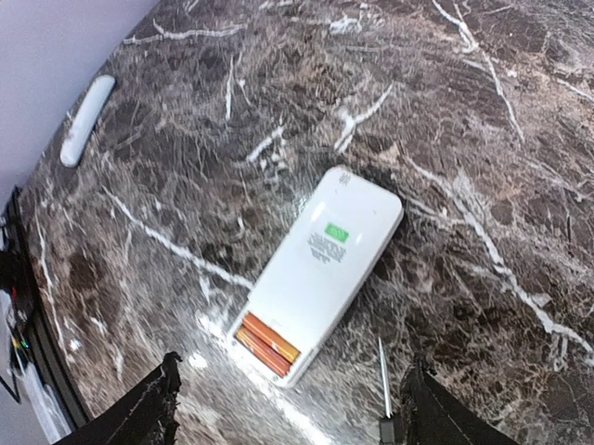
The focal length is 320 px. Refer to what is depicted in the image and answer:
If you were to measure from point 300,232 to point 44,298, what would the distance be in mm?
360

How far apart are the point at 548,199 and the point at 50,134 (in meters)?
0.713

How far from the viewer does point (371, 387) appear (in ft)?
0.554

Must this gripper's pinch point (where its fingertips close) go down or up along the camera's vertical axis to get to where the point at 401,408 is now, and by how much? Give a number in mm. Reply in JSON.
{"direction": "down", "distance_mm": 58}

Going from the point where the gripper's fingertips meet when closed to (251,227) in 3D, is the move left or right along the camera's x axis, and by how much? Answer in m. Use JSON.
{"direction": "left", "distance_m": 0.027}

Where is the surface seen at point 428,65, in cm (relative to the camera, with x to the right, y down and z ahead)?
(11.1, -12.5, 21.4)

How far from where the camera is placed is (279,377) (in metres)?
0.177

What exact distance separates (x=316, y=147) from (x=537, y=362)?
0.209m

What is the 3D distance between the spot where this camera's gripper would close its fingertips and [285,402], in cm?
11.2

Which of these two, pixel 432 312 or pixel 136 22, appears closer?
pixel 432 312

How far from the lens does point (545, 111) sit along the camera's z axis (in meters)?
0.168

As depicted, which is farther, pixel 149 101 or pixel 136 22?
pixel 136 22

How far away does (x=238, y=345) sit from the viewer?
19.4 cm

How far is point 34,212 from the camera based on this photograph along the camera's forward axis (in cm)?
39.2

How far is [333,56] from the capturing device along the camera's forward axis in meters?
0.250

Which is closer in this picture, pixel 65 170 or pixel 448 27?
pixel 448 27

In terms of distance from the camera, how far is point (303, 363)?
178 mm

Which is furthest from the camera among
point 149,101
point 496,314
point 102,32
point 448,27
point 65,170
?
point 102,32

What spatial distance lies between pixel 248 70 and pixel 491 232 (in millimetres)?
252

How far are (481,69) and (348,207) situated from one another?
0.158 metres

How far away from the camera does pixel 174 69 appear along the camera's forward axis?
0.336m

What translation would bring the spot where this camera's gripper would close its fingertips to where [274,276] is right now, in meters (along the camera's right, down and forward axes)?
(-0.009, -0.019, 0.101)

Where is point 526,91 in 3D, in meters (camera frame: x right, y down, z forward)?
(0.178, -0.098, 0.177)

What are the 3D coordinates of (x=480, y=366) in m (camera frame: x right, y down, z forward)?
(0.111, 0.083, 0.148)

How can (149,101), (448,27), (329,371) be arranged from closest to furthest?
(329,371) < (448,27) < (149,101)

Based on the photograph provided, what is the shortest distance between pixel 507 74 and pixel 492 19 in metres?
0.070

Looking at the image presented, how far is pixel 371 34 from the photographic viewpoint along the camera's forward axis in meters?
0.242
